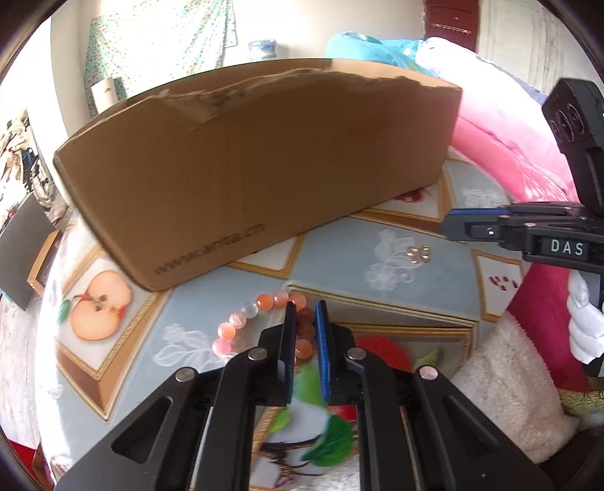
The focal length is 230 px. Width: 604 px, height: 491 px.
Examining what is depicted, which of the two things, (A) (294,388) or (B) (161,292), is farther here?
(B) (161,292)

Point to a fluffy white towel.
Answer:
(502,396)

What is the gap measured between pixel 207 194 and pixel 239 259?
59 millimetres

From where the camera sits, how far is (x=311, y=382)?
10.5cm

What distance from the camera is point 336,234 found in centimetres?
17.1

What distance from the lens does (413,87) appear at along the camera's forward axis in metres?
0.114

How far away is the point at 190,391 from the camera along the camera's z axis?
0.189 feet

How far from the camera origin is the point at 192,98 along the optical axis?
69mm

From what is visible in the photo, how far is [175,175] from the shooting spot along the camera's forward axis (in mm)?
90

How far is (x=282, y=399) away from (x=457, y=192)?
25.4cm

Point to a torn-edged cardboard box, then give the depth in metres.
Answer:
(261, 170), 0.114 metres

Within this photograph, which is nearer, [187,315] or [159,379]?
[159,379]

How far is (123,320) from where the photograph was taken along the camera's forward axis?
0.121 m

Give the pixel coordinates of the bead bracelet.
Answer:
[261, 321]

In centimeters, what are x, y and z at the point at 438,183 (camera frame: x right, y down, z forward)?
(15.3, -8.0, 22.0)

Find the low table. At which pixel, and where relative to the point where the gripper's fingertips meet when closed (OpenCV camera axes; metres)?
[396,241], offset (0.072, -0.044, 0.036)

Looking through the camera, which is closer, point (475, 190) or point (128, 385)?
point (128, 385)

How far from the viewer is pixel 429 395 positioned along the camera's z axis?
54 mm

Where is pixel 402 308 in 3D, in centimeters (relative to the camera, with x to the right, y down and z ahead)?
(6.2, 3.3, 13.1)

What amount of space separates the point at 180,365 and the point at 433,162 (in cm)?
26.3

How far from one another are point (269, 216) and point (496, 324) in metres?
0.178
